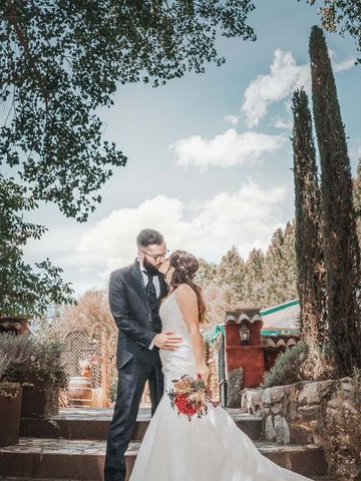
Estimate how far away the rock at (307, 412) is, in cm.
537.5
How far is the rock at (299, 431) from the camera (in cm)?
547.7
